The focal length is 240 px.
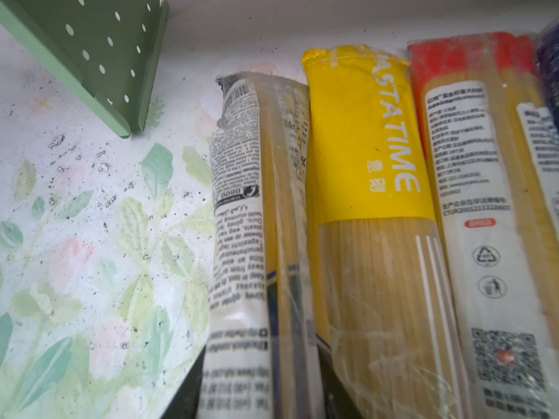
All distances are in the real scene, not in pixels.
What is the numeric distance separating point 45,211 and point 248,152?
0.229 meters

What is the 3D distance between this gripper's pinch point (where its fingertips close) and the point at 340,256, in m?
0.073

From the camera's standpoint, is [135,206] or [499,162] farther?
[135,206]

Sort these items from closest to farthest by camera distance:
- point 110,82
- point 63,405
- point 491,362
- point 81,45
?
point 491,362, point 63,405, point 81,45, point 110,82

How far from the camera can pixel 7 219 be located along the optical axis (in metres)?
0.201

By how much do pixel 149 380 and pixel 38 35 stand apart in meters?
0.213

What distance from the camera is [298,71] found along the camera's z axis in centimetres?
23.3

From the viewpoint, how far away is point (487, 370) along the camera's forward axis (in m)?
0.121

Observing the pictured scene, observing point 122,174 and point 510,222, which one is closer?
point 510,222

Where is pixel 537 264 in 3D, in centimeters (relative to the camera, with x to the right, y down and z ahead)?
(13.3, 2.7, 13.3)

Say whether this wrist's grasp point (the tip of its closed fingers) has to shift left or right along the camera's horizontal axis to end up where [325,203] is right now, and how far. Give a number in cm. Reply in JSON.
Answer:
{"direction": "right", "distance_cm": 3.8}

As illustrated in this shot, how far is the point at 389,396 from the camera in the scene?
0.366ft

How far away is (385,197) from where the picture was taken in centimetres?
14.8

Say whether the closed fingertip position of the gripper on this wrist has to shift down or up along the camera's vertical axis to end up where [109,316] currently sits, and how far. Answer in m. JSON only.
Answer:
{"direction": "down", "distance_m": 0.022}

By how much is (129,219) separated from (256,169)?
6.21 inches

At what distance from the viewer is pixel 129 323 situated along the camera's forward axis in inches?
6.46

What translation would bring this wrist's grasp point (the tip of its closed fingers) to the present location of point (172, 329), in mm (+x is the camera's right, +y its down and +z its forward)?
(-69, 27, 70)

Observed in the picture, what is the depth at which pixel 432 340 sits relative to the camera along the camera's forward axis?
0.122 metres

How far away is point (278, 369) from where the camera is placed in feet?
0.192

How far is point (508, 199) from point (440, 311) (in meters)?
0.074

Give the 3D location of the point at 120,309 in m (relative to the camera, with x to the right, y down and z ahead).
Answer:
(-0.123, 0.072, 0.168)

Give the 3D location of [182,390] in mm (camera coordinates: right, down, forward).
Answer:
(-25, 44, 56)

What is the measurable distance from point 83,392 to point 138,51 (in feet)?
0.954

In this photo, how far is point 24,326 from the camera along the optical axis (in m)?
0.167

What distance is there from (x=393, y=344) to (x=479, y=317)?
0.163ft

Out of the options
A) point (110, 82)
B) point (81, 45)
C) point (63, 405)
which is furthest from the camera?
point (110, 82)
